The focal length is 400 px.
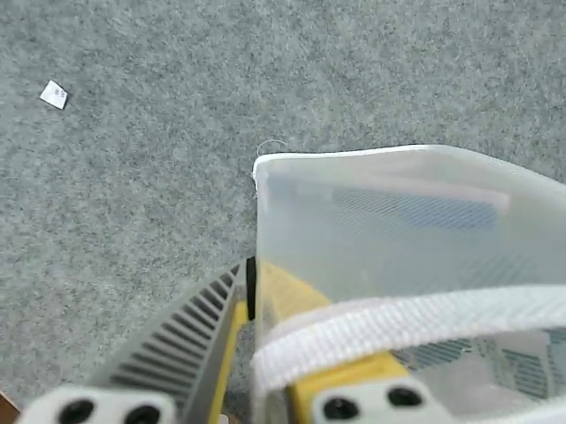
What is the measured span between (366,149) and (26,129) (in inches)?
7.99

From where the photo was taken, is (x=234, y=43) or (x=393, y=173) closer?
(x=393, y=173)

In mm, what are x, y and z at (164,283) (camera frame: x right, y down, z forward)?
(-71, 49, 261)

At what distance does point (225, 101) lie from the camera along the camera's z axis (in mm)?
244

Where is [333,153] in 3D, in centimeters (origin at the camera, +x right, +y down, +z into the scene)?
(3.6, -3.3, 24.2)

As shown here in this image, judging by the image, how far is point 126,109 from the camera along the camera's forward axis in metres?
0.240

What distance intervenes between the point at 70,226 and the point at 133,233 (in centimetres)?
3.7

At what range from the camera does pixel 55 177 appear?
0.797ft

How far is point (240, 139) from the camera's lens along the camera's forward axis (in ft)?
0.816

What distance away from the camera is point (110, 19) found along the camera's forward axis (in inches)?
9.07

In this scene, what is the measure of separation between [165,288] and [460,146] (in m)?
0.211

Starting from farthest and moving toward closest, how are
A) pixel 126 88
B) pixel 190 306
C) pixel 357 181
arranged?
pixel 126 88 → pixel 357 181 → pixel 190 306

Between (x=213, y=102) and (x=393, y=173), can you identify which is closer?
(x=393, y=173)

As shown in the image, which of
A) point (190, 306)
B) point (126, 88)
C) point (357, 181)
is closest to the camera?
point (190, 306)

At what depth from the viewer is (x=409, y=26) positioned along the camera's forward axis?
0.244 m

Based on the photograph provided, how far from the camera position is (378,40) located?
0.802ft

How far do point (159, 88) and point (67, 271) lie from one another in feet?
0.417

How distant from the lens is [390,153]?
22.2 cm

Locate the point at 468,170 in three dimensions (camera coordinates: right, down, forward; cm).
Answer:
(9.8, -1.9, 20.4)

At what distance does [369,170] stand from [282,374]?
0.151m

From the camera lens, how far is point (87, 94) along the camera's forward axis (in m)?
0.236

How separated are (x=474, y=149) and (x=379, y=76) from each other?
0.079 m

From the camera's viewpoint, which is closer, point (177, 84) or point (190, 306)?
point (190, 306)
